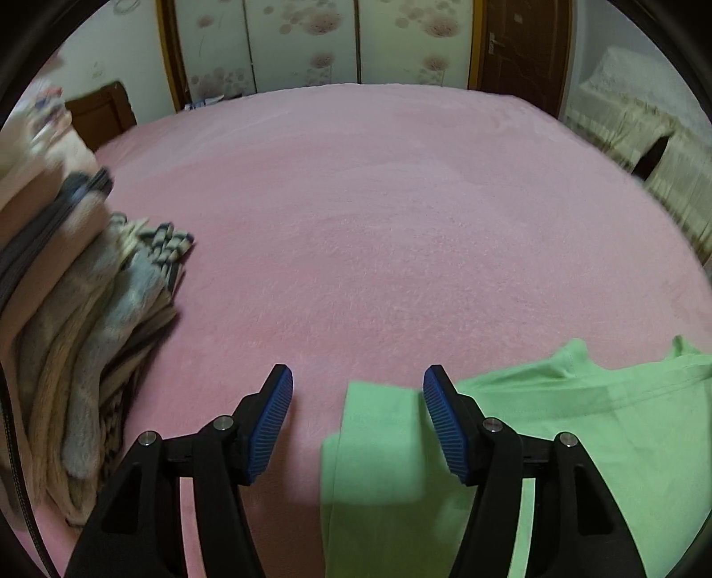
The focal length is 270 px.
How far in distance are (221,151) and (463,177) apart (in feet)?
1.163

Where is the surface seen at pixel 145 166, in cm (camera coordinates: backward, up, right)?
(-38.8, 28.1, -43.3)

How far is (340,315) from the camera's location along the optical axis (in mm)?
148

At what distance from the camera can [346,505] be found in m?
0.088

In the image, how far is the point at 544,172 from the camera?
0.267 m

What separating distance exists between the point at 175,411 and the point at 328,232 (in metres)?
0.155

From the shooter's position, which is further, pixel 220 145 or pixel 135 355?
pixel 220 145

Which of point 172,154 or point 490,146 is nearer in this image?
point 490,146

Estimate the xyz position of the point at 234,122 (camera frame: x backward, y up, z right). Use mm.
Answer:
(-483, 410, -275)

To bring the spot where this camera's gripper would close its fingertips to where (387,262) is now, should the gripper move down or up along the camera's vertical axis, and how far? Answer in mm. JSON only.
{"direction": "up", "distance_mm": 60}

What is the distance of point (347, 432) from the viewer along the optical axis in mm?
107

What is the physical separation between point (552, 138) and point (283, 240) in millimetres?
596

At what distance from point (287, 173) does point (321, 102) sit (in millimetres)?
431

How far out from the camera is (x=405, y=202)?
0.699 ft

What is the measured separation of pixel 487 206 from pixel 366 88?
2.444 feet

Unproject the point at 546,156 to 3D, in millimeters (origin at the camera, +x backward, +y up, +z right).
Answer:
(-310, 233, 306)

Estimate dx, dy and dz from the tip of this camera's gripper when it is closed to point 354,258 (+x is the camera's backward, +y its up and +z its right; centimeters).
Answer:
(-4.4, 6.3, 0.0)

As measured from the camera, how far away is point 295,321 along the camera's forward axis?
147mm

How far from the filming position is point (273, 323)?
148 millimetres

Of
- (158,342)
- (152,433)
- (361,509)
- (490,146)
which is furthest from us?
(490,146)

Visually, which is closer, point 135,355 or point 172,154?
point 135,355

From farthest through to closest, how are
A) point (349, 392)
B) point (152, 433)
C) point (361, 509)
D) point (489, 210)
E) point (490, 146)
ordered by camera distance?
point (490, 146), point (489, 210), point (349, 392), point (361, 509), point (152, 433)

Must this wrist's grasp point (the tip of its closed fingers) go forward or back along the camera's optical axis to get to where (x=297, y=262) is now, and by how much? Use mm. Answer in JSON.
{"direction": "forward", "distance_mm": 45}

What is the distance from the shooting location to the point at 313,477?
3.87 inches

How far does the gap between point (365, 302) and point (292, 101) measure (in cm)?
72.2

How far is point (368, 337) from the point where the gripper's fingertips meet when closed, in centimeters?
2.0

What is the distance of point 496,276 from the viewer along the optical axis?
0.159 metres
